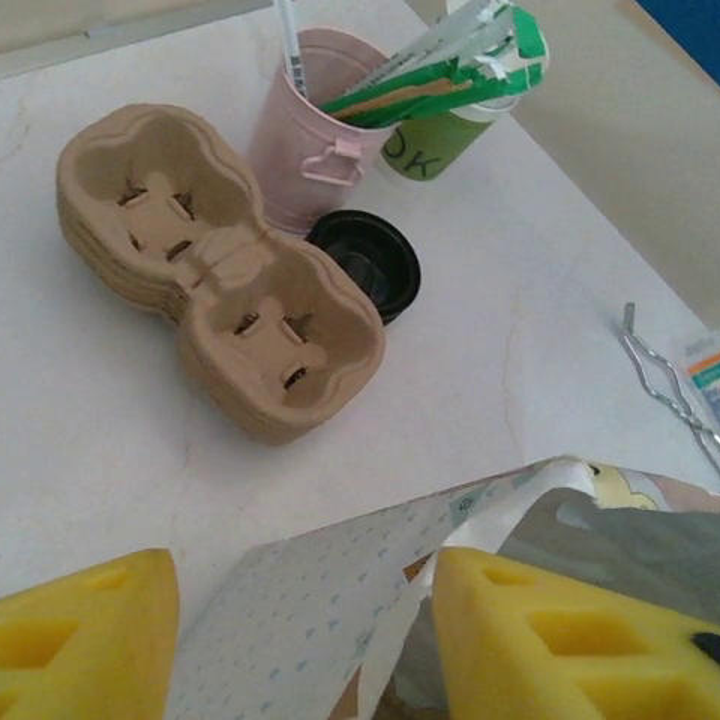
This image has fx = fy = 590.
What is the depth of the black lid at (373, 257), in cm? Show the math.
Real size ≈ 8.6 cm
Edge pixels: (332, 213), (413, 300)
Apparent size = √((413 − 332)² + (300 − 213)²) = 119 px
Distance from the camera = focal length × real size ÷ apparent size = 590 × 8.6 ÷ 119 = 42.6 cm
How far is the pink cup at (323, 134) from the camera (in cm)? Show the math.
Real size ≈ 8.2 cm
Edge pixels: (264, 105), (373, 160)
Apparent size = √((373 − 264)² + (160 − 105)²) = 122 px
Distance from the camera = focal length × real size ÷ apparent size = 590 × 8.2 ÷ 122 = 39.7 cm
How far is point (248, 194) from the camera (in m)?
0.359
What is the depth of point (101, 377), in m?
0.368
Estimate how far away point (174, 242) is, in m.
0.372
